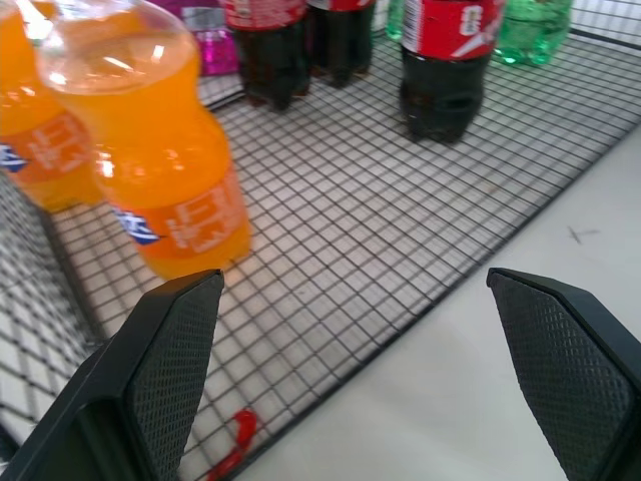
Seen from the camera, the rack near <401, 261> lies at a depth of 0.227m.
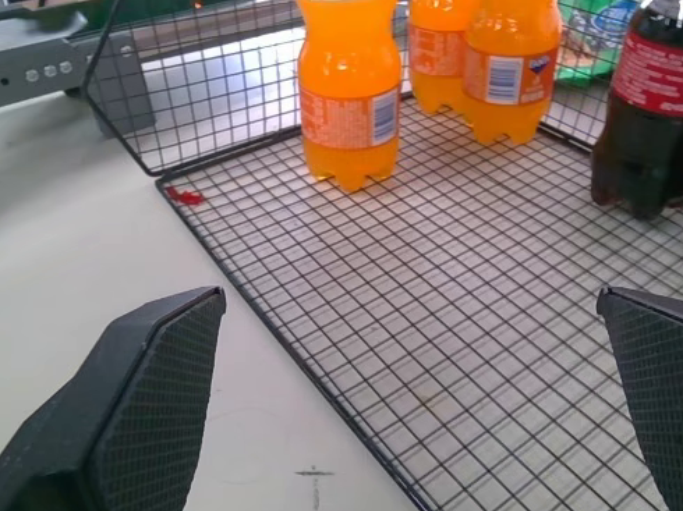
Seen from the camera, the spot at <292, 327> lies at a depth of 0.272m.
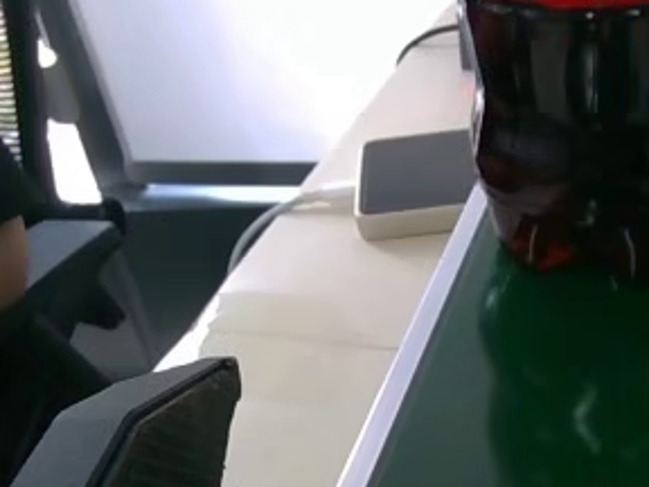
Seen from the camera, the spot at <354, 181> lies at a depth of 0.445m.
